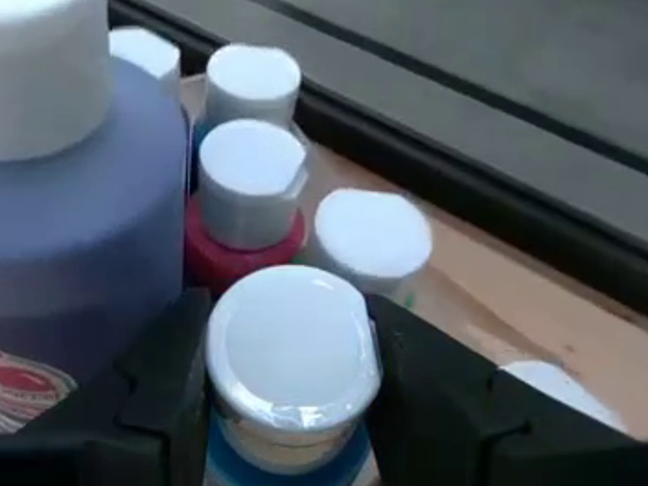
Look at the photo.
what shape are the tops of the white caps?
round with one flat edge
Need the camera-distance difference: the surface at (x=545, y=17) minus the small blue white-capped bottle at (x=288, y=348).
approx. 226.5 cm
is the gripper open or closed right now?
it's open, with the fingers apart on either side of a white-capped bottle.
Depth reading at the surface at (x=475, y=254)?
approx. 28.0 cm
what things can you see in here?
several white-capped bottles, black gripper fingers, a window-like frame
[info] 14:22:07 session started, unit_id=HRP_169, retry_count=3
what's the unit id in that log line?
HRP_169
